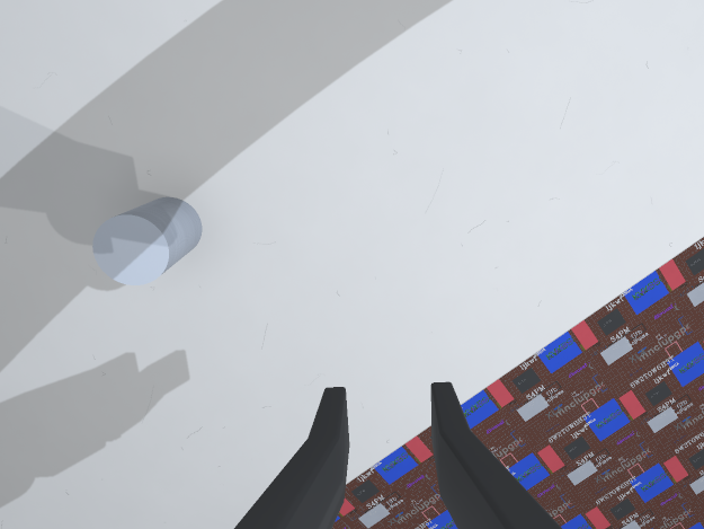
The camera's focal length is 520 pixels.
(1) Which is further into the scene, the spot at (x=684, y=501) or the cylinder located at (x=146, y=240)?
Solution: spot at (x=684, y=501)
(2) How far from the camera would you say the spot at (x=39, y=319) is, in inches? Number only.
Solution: 16.4
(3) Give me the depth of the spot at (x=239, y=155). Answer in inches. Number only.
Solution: 15.1
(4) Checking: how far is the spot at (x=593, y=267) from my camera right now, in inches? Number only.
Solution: 15.9
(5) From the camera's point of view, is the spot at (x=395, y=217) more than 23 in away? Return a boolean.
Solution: False
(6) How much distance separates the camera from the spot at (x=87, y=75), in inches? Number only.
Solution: 14.5
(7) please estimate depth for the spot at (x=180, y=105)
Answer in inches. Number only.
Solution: 14.7
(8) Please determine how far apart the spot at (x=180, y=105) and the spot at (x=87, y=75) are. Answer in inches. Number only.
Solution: 2.5
